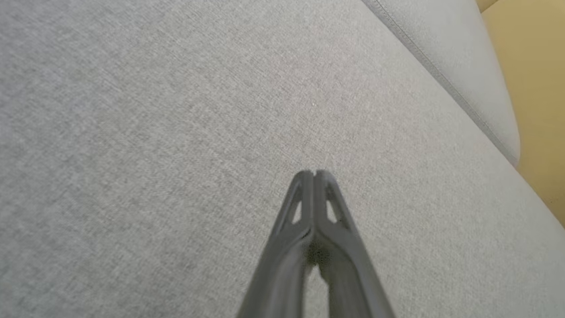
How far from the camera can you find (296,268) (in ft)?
0.234

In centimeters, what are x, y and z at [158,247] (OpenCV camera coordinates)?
(-4.6, 3.3, 12.8)

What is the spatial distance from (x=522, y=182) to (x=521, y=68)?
71.7cm

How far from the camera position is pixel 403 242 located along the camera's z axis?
7.97 inches

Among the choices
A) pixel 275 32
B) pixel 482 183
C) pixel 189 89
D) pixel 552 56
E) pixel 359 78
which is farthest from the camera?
pixel 552 56

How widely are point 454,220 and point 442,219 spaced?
0.016 meters

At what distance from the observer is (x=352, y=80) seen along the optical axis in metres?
0.250

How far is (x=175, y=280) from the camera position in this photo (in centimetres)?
12.7

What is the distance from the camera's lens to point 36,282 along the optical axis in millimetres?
106

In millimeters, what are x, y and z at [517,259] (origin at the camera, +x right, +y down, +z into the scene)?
(216, 93, 282)

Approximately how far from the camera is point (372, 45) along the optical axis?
1.014 ft

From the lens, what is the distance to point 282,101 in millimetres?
193

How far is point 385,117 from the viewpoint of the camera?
25.4 cm

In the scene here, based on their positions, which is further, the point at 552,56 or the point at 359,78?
the point at 552,56

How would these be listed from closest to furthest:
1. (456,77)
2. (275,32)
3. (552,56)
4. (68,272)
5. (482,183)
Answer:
(68,272) → (275,32) → (482,183) → (456,77) → (552,56)

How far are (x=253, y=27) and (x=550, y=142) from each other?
2.638 ft

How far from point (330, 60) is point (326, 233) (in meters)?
0.194

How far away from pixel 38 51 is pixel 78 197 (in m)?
0.061

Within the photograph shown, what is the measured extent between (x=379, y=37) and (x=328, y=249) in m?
0.317

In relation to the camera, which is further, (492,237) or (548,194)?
(548,194)

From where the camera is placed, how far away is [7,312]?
10.1 centimetres

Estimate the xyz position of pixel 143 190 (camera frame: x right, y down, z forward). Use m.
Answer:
(-0.054, 0.012, 0.132)

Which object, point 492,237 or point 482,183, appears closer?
point 492,237
